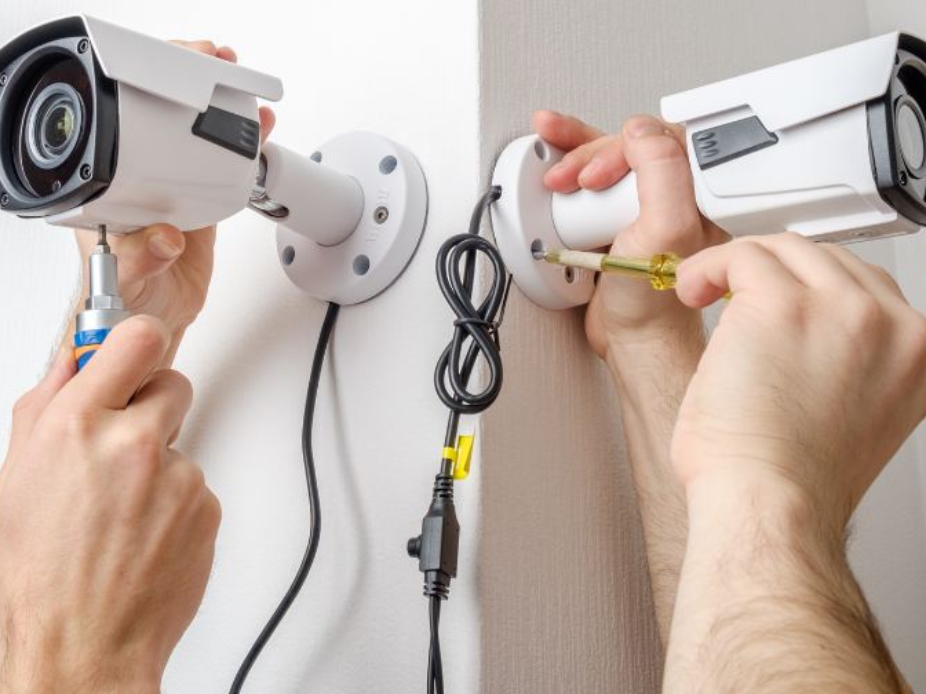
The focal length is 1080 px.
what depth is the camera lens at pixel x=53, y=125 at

about 17.7 inches

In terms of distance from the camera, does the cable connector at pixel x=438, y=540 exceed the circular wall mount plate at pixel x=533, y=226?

no

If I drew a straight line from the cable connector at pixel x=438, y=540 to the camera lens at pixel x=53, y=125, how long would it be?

about 9.3 inches

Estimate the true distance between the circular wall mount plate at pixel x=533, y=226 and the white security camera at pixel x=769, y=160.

about 4.7 inches

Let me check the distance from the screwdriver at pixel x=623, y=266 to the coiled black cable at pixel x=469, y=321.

about 2.8 inches

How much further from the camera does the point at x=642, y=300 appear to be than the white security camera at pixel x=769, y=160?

about 3.0 inches

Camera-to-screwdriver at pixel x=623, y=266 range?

about 18.5 inches

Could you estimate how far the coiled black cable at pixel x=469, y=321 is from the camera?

about 18.5 inches

